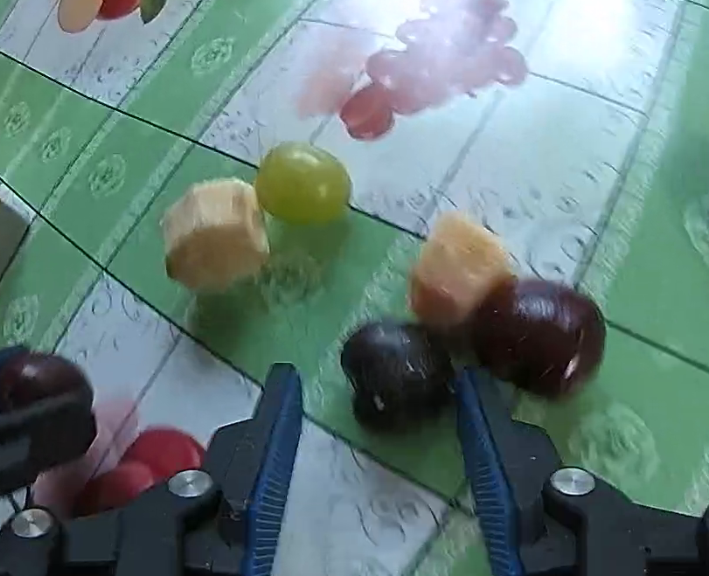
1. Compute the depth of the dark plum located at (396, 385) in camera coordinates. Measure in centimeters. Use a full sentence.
The estimated depth of the dark plum located at (396, 385) from the camera is 11.8 cm.
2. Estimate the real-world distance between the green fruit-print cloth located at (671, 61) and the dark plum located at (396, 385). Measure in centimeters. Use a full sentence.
As the crow flies, the green fruit-print cloth located at (671, 61) to the dark plum located at (396, 385) is 14.3 cm.
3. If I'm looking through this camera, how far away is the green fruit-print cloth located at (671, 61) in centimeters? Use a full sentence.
The green fruit-print cloth located at (671, 61) has a depth from the camera of 14.9 cm.
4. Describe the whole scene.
A gripper with dark blue ribbed fingers reaches over a green and white tablecloth printed with fruit. Several round dark fruits, a green grape and two pale, chunky pieces that look like cut banana lie on the cloth.
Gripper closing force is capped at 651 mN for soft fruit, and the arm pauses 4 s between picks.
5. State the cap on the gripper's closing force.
The gripper's closing force is capped at 651 mN.
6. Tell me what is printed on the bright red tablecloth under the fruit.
The tablecloth is green and white rather than bright red, and it has fruit printed on it.
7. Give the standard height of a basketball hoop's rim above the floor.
A standard basketball rim is 10 feet, or about 3.05 metres, above the floor.
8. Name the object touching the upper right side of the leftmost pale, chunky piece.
A green grape
